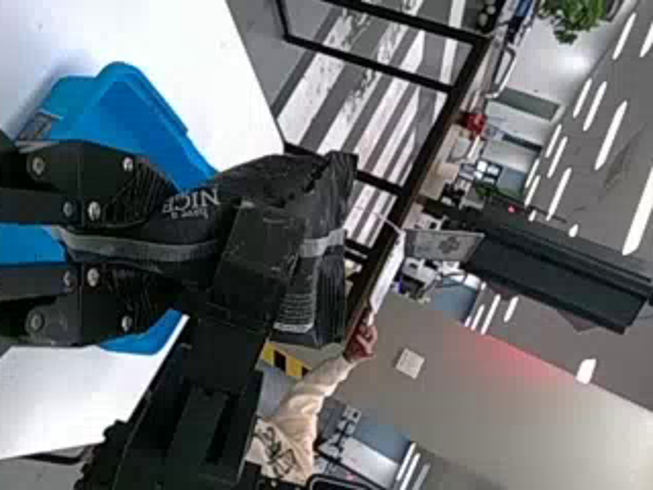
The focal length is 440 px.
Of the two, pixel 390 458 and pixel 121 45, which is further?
pixel 390 458

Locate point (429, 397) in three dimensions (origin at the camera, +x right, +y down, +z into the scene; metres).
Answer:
(0.533, 0.788, 2.291)

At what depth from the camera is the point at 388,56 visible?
3653 mm

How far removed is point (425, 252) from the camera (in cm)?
155.5

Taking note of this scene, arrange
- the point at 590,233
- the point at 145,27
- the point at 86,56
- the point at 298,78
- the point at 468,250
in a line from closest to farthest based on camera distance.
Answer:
the point at 86,56
the point at 145,27
the point at 468,250
the point at 298,78
the point at 590,233

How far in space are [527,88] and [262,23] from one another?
827.9cm

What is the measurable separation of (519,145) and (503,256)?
7965 mm

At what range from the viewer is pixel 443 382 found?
7.525 feet

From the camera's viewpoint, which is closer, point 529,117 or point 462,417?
point 462,417

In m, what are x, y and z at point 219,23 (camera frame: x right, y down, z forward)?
(-0.133, -0.275, 0.543)

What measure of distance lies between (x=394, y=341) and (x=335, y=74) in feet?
5.648

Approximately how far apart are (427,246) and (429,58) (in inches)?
163.13

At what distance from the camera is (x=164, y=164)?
518 millimetres

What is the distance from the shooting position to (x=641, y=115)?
18.173ft

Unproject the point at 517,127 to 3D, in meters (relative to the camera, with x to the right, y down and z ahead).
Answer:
(3.825, -2.361, 8.865)

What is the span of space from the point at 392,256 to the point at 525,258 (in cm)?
74.1

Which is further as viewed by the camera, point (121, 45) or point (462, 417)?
point (462, 417)

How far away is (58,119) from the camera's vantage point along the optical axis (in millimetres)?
349

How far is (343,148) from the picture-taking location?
140.46 inches

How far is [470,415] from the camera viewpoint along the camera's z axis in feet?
7.275

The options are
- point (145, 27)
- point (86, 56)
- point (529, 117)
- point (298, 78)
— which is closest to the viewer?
point (86, 56)

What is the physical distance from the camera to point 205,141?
2.025 feet

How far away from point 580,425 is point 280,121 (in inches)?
84.62
